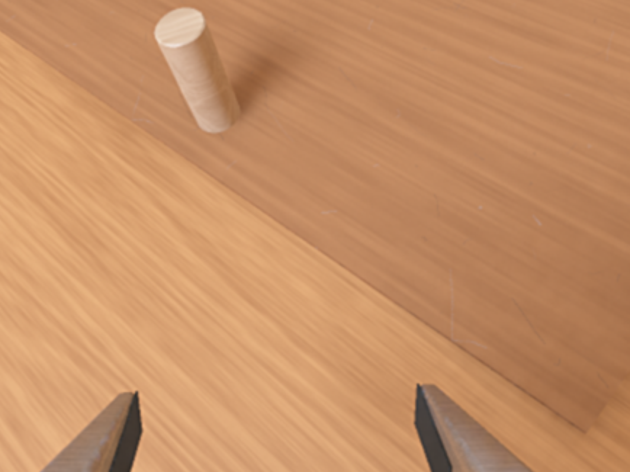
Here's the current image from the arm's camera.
Point (x=205, y=465) vs the cylinder at (x=198, y=68): is the first one nearer the camera? Write 1 for yes and 0 for no.
1
Point (x=275, y=461) vs point (x=460, y=147): is the first one nearer the camera? Write 1 for yes and 0 for no.
1
Point (x=15, y=103) vs point (x=219, y=398): is the first one nearer the camera? Write 1 for yes and 0 for no.
0
Tell me the distance from the camera to point (x=360, y=35).
I'd say 356mm.
Find the depth of point (x=102, y=234).
Maybe 322mm.
How far is the cylinder at (x=198, y=68) to point (x=15, y=103)?
Approximately 151mm.
